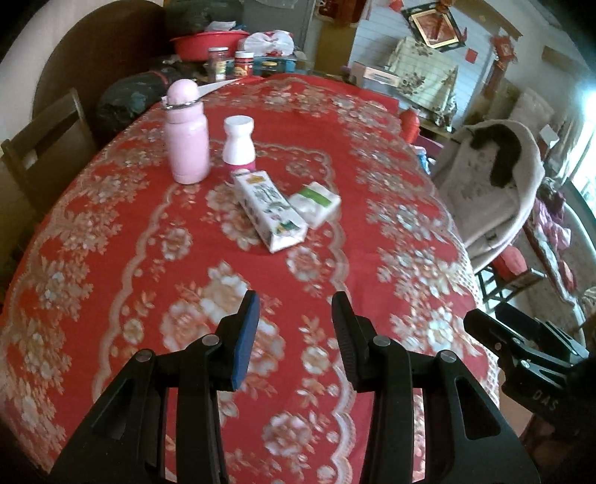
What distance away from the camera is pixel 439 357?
0.213ft

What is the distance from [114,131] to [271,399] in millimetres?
922

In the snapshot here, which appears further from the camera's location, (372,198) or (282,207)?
(372,198)

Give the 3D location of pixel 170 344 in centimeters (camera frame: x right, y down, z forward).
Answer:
(-12.6, 10.3, 19.3)

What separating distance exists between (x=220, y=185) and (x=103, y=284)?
0.759 feet

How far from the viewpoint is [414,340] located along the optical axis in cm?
23.3

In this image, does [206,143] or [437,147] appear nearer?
[206,143]

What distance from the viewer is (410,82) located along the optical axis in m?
1.886

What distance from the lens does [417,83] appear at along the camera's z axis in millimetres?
1879

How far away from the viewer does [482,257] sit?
0.664m

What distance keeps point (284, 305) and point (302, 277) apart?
4.2cm

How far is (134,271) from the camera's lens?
9.14 inches

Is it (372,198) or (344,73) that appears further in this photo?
(344,73)

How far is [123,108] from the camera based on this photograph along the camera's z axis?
1.721 feet

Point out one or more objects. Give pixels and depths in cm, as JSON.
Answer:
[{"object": "red flowered tablecloth", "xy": [157, 261], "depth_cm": 24.8}, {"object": "white-capped drink bottle", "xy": [239, 140], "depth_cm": 28.9}, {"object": "flattened milk carton", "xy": [271, 213], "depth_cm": 26.9}, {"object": "little white-and-green tissue packet", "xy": [316, 203], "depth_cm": 31.7}, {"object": "pink flask", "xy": [187, 134], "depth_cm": 26.9}]

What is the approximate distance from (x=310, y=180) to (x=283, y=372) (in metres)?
0.302

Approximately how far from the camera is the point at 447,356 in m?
0.064

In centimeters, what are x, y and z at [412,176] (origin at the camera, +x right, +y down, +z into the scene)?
(27.3, -15.5, 46.7)
